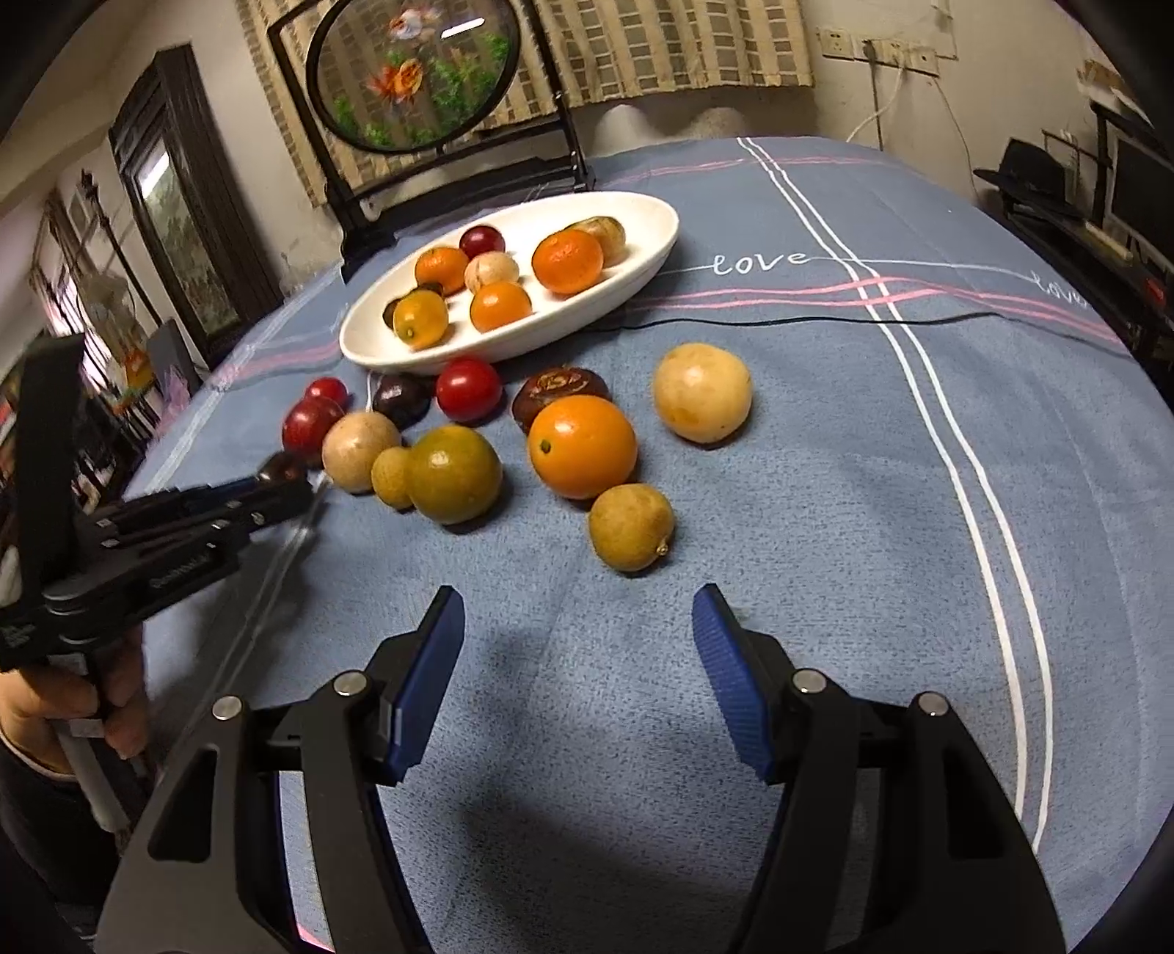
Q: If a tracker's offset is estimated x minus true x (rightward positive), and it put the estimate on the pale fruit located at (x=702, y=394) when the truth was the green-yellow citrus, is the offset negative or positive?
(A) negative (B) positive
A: (B) positive
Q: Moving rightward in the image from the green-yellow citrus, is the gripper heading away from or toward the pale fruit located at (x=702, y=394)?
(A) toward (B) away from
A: (A) toward
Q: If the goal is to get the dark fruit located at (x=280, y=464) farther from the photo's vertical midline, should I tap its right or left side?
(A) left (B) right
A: (B) right
